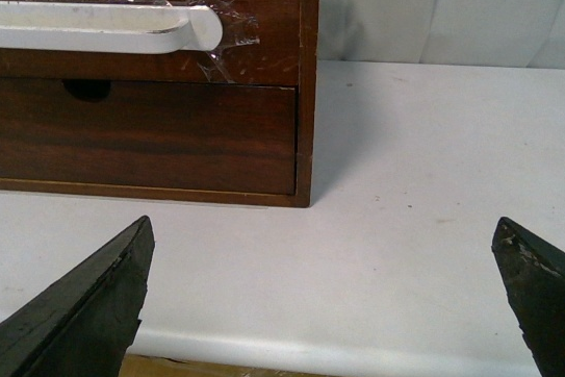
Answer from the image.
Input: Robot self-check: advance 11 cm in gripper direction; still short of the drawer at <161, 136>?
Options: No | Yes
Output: Yes
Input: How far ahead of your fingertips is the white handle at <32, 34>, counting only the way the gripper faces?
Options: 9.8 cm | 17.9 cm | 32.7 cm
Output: 17.9 cm
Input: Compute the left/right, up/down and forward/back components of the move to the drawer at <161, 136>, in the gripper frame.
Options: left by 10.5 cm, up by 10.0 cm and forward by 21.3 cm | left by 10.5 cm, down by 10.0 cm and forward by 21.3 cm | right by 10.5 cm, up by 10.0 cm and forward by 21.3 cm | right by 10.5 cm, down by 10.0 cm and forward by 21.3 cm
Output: left by 10.5 cm, down by 10.0 cm and forward by 21.3 cm
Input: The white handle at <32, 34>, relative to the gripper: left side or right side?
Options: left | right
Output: left
